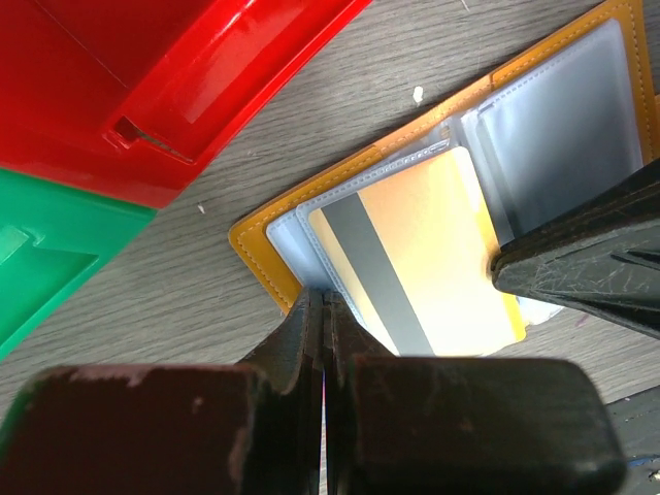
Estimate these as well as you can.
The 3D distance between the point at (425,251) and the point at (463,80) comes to 2.3 in.
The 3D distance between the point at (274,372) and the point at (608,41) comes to 5.9 in.
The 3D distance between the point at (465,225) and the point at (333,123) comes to 2.1 in.
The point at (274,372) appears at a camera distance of 2.9 in.
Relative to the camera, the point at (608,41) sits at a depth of 5.2 in.
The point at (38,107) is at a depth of 2.6 in.
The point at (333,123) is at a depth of 5.1 in.
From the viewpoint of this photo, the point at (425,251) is 5.3 in away.
